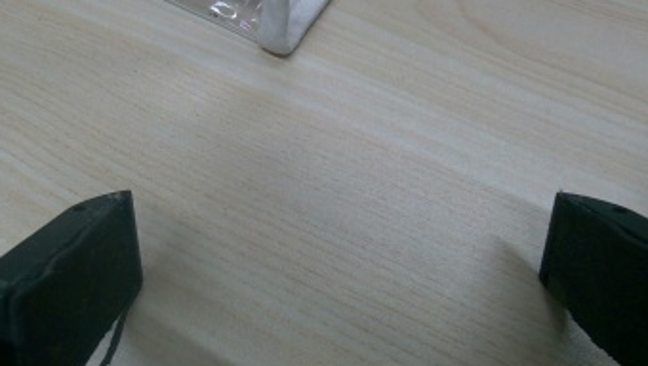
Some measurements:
[request] What's the range from the camera to the spot at column 300, row 199 in centimeters? No need to be exact. Reply in plain English.
[reply] 11 cm.
[request] What's the range from the camera to the spot at column 252, row 98 in centimeters? No need to be exact. Reply in plain English.
[reply] 12 cm.
[request] What's the range from the camera to the spot at column 122, row 176 in centimeters? No need to be exact. Reply in plain English.
[reply] 11 cm.
[request] What's the range from the camera to the spot at column 42, row 35 in centimeters? No need to be exact. Reply in plain English.
[reply] 13 cm.
[request] What's the range from the camera to the spot at column 220, row 265 in centimeters? No need to be exact. Reply in plain English.
[reply] 10 cm.
[request] What's the range from the camera to the spot at column 256, row 69 in centimeters? No need to be exact. Reply in plain English.
[reply] 13 cm.
[request] So how far is the spot at column 122, row 176 from the spot at column 252, row 98 in centimeters? No need to be exact. Reply in plain English.
[reply] Estimated: 4 cm.
[request] I'd like the distance from the camera to the spot at column 559, row 237. (in centimeters) No need to be exact. Reply in plain English.
[reply] The camera is 9 cm from the spot at column 559, row 237.
